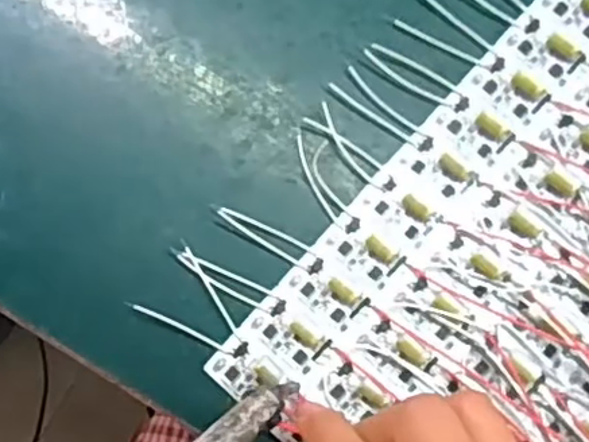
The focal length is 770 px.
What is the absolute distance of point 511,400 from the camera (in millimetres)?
311

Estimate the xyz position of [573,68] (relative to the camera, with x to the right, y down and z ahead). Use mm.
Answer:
(109, -61, 341)

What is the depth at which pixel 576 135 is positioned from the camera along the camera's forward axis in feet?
1.097

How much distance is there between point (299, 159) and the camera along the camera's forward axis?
31.8 cm

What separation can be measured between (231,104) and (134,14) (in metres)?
0.057

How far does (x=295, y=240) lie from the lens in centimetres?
31.3

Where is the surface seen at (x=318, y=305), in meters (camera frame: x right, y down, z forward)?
(0.007, 0.034, 0.310)

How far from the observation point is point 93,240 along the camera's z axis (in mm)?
302

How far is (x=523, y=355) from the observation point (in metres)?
0.315

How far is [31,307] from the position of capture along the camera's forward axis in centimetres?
29.5

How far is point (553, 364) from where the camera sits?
0.318 m

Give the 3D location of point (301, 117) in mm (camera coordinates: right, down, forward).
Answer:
(0, -42, 320)

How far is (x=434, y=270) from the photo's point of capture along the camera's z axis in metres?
0.318

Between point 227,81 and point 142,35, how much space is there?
0.041 metres

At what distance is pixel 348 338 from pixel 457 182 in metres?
0.077

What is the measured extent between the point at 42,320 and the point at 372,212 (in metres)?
0.140

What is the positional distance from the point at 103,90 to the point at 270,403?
0.146 metres
